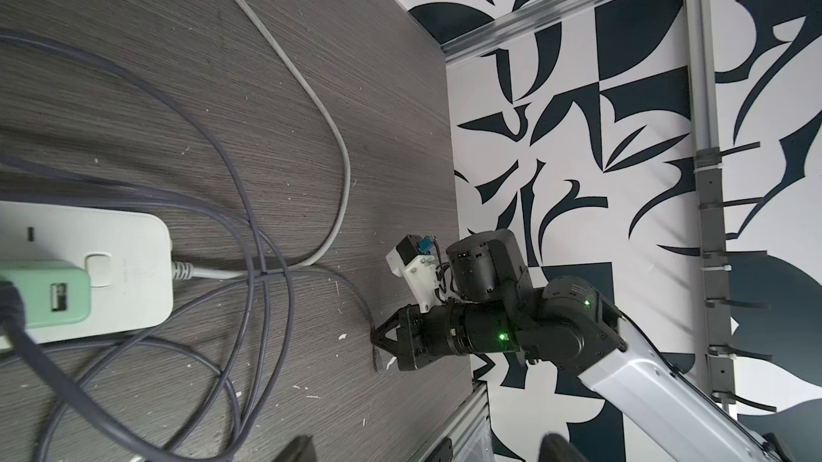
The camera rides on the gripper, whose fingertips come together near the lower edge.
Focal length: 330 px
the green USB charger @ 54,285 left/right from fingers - Left by 6.8 inches
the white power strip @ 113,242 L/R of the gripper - Left
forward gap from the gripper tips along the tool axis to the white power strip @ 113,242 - 5.2 inches
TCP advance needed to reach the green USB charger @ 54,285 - 2.8 inches
